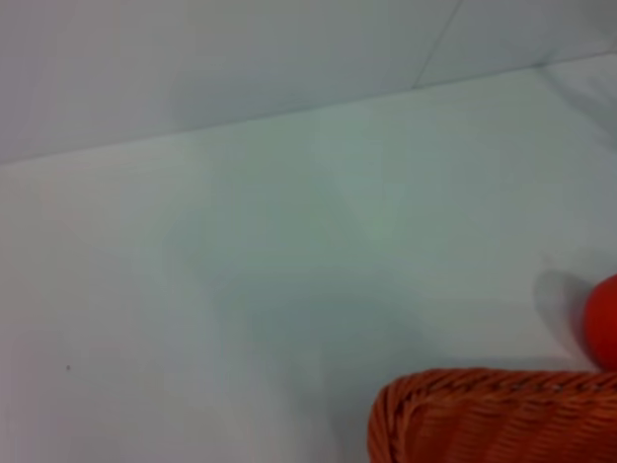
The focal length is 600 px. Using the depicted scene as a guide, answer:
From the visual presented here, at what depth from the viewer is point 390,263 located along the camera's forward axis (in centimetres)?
42.1

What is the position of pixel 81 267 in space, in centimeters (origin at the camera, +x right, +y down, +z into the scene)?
(-13.0, 2.0, 34.6)

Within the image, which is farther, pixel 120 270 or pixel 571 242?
pixel 571 242

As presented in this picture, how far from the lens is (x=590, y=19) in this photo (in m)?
0.588

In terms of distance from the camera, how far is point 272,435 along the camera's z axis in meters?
0.317

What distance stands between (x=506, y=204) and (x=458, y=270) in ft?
0.323

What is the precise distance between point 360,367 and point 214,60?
0.221m

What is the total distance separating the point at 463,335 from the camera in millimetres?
398

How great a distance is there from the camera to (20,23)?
31.3 centimetres

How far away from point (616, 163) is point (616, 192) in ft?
0.156

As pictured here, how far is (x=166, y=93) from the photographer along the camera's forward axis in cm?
40.3

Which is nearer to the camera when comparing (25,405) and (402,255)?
(25,405)

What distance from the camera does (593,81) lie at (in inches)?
27.20

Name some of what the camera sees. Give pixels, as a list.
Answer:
- orange [611, 321]

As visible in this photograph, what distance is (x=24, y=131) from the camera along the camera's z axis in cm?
36.7

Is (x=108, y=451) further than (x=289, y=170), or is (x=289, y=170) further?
(x=289, y=170)

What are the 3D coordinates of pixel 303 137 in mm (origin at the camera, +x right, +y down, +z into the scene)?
(-4, -75, 483)

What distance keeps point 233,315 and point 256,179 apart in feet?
0.392
